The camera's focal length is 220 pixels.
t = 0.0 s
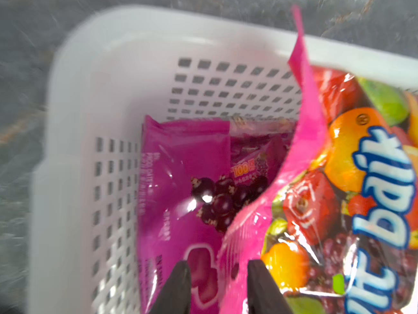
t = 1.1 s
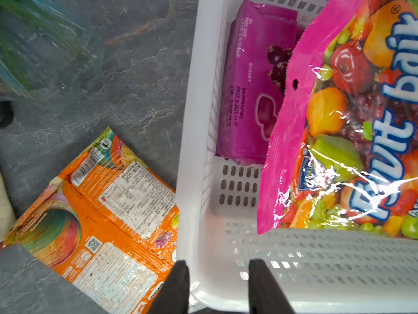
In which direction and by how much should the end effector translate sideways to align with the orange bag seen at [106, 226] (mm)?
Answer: 104 to the left
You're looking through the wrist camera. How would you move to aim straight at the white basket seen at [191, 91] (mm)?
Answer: 16 to the left, 54 up
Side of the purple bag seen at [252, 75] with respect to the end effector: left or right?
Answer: right
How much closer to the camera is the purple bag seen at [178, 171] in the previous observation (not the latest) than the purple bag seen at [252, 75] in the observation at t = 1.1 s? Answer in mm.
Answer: 65
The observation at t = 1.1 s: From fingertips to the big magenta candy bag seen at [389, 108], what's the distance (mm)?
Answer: 163
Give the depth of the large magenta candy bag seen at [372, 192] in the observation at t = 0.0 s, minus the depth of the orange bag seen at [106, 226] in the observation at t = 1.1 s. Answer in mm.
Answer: -77
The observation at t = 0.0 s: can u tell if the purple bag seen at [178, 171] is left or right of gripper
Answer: left
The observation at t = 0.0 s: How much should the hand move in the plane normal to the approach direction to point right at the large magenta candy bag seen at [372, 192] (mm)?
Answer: 92 to the right, 9 up
